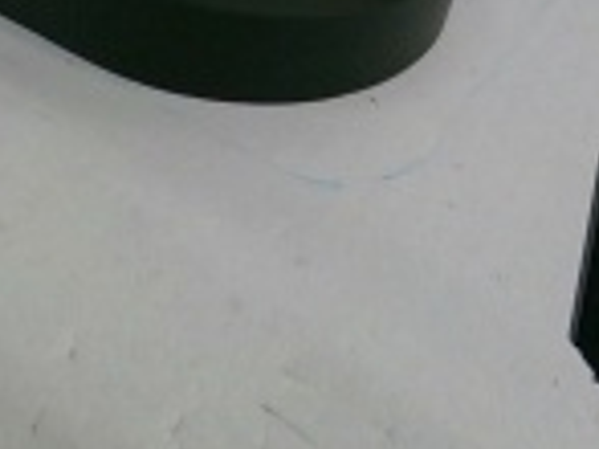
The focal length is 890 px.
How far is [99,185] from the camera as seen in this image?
220 millimetres

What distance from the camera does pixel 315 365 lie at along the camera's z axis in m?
0.20

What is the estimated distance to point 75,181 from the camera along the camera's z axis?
22.0 centimetres

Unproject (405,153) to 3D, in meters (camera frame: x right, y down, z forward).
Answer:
(0.029, -0.020, 0.252)

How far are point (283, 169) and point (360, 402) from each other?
72 mm

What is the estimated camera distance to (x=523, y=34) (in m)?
0.30

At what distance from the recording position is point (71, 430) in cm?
17.3

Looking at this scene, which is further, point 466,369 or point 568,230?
point 568,230

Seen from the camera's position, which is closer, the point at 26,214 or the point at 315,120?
the point at 26,214

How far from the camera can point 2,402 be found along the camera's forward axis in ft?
0.57

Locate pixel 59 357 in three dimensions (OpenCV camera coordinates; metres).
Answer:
(-0.051, 0.028, 0.184)

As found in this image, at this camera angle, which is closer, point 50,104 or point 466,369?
point 466,369

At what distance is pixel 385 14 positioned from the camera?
0.25 meters

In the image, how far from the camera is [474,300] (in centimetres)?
21.9

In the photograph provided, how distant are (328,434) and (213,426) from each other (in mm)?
24

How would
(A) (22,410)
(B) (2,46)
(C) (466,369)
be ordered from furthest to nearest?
(B) (2,46) → (C) (466,369) → (A) (22,410)

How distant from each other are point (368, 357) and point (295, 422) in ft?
0.08

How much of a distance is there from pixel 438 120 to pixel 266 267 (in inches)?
3.20

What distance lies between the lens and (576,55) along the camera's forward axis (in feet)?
0.99

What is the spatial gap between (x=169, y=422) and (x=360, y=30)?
0.406 feet

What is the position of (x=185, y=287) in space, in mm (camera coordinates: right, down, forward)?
(-27, 15, 204)

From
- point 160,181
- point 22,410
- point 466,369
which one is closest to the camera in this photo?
point 22,410

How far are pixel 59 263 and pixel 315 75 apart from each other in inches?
3.67
